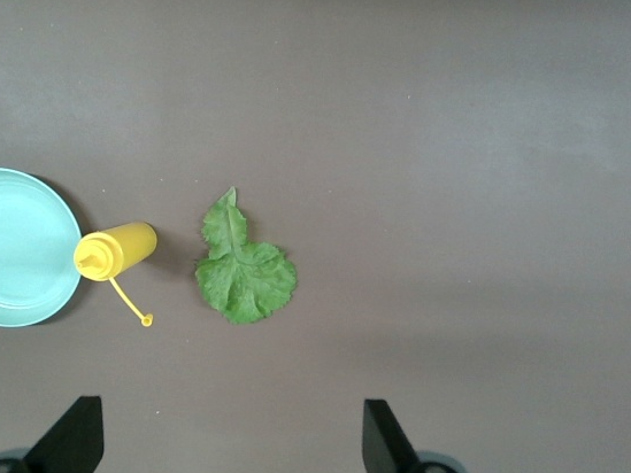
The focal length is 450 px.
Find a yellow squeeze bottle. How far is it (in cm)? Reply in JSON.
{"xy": [108, 251], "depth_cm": 41.6}
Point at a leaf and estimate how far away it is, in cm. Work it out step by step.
Location: (246, 279)
Endpoints: (203, 223), (271, 311)
Size in pixels = √((271 − 203)² + (311 − 223)²) = 111 px
Actual size ≈ 14.2 cm
Depth = focal length × actual size ÷ size in pixels = 450 × 14.2 ÷ 111 = 57.6 cm
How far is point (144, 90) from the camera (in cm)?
53.3
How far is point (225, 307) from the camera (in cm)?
56.0
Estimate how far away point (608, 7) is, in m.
0.513
